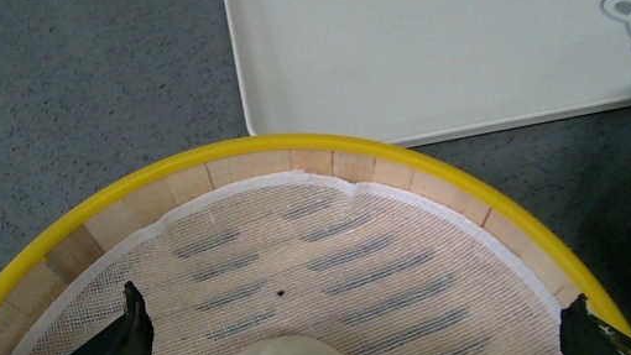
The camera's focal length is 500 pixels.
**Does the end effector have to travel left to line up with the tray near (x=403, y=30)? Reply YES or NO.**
NO.

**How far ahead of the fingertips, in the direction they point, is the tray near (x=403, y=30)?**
27.8 centimeters.

